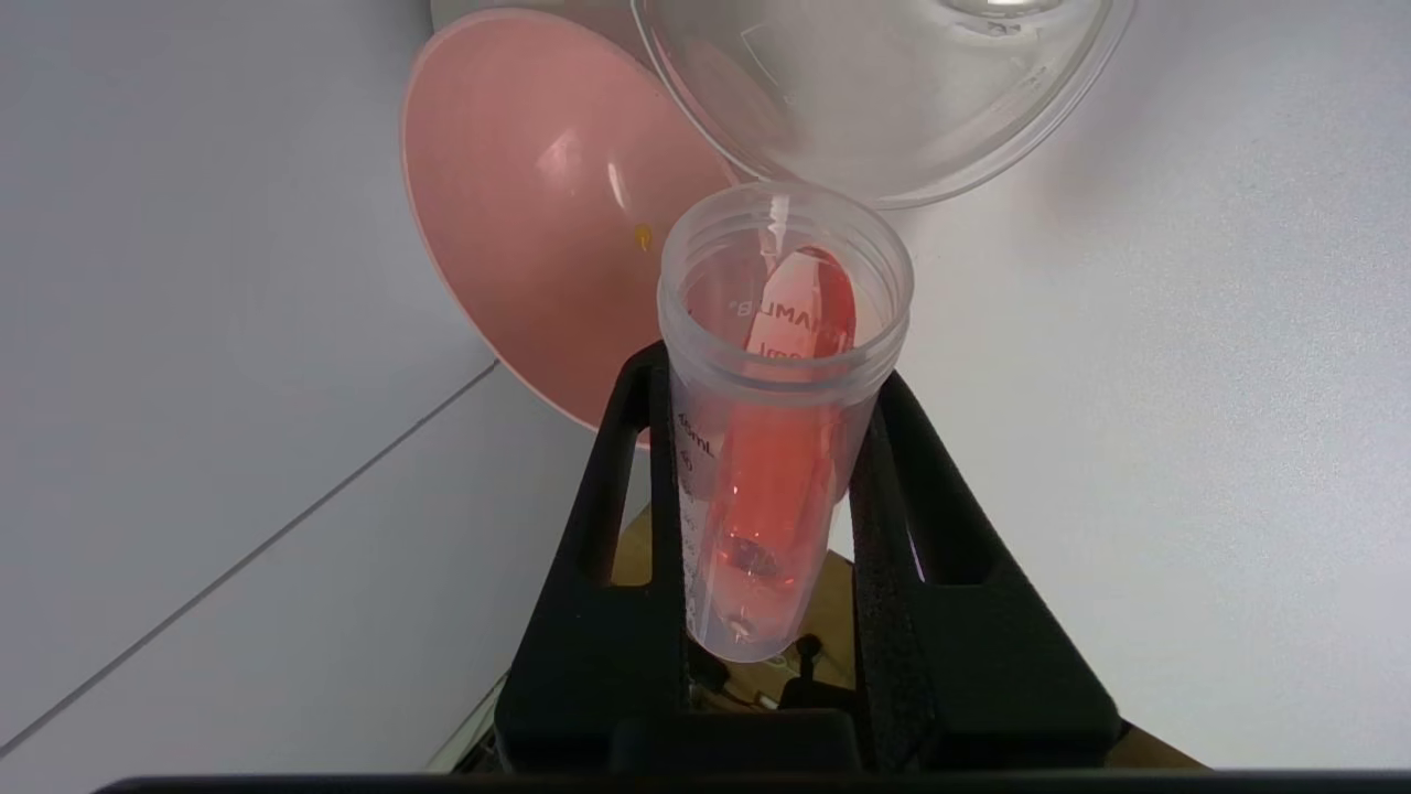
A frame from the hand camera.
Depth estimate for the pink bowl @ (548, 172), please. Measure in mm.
278 mm
